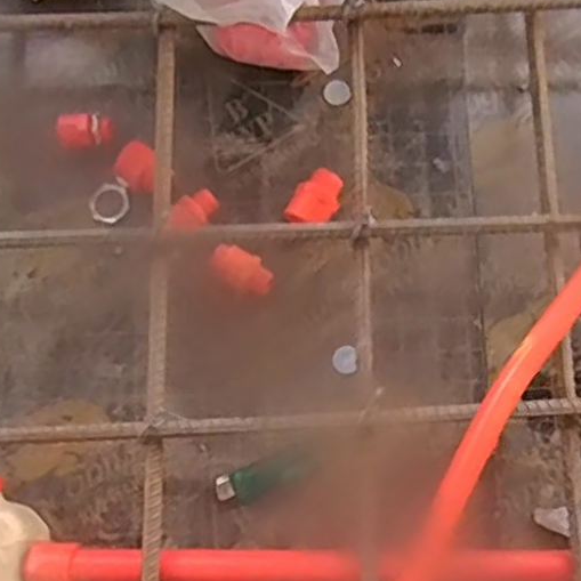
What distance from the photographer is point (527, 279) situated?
64.2cm

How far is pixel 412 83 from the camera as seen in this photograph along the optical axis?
0.681 m

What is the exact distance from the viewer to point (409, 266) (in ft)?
2.151

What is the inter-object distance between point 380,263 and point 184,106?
0.209 metres

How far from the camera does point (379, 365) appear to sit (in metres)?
0.633

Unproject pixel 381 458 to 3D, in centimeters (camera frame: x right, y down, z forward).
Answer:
(7.1, 13.0, 62.2)

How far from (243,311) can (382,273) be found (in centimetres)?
11.7

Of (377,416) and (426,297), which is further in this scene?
(426,297)

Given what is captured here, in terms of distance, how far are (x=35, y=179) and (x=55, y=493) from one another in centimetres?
25.7

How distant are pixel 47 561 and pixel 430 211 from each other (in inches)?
15.52

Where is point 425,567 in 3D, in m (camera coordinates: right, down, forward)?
(0.088, 0.182, 0.521)

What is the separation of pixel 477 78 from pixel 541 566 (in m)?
0.394

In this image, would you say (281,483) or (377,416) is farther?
(281,483)

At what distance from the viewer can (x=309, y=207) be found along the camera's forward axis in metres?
0.636

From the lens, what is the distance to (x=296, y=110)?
69.0cm

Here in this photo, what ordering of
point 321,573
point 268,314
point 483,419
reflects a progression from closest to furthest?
1. point 483,419
2. point 321,573
3. point 268,314

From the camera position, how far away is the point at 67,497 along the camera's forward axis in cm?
63.8

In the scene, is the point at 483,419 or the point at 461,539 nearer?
the point at 483,419

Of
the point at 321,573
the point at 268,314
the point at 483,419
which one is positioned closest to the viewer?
the point at 483,419

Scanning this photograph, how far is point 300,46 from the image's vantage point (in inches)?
25.97

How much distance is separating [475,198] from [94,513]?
392 mm

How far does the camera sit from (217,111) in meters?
0.689

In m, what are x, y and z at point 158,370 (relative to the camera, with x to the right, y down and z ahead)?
(-0.096, 0.058, 0.597)
